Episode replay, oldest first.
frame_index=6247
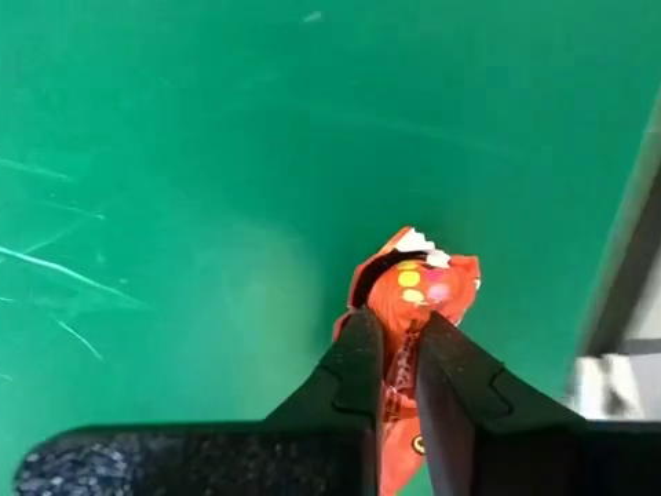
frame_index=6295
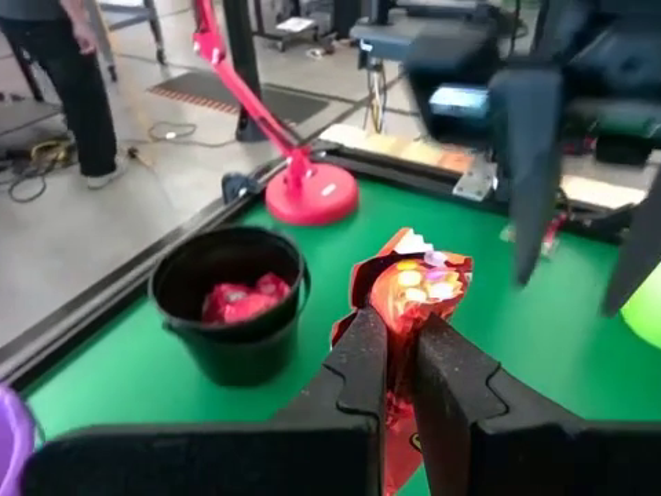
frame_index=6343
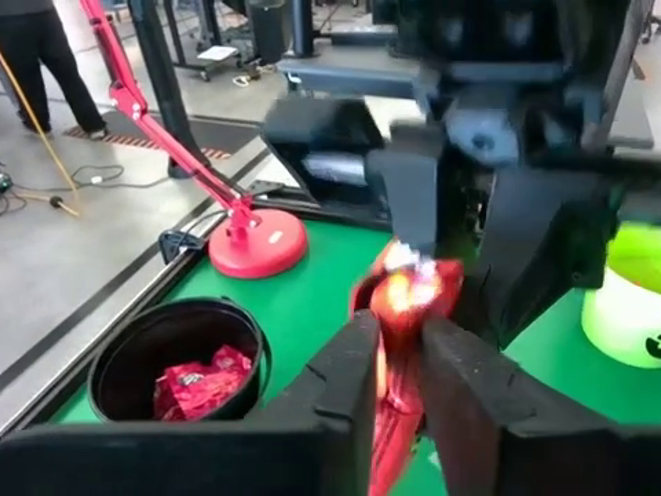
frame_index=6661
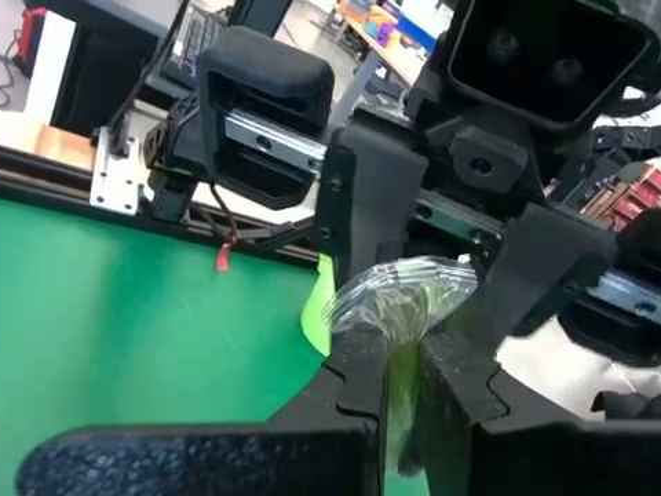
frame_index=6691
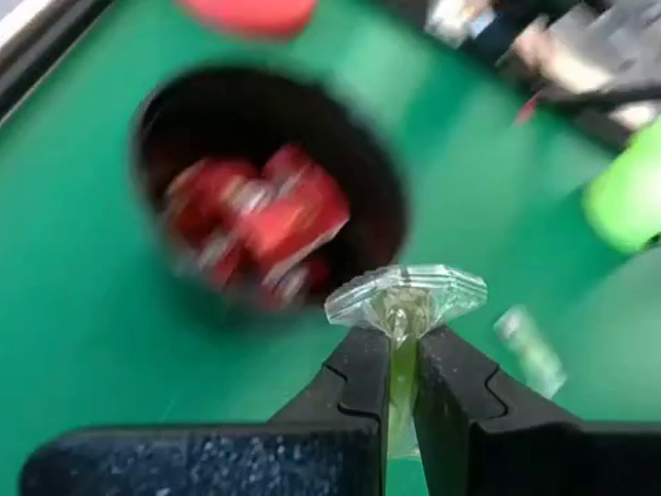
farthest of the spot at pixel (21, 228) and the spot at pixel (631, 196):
spot at pixel (631, 196)
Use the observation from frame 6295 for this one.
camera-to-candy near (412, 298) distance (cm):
9.8
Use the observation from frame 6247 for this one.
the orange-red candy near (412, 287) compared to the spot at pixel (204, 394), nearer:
orange-red candy near (412, 287)
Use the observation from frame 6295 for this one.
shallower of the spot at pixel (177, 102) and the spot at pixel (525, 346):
spot at pixel (525, 346)
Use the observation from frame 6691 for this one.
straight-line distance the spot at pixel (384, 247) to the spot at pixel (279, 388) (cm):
11.9
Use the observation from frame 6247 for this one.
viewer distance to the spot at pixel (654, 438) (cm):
3.3
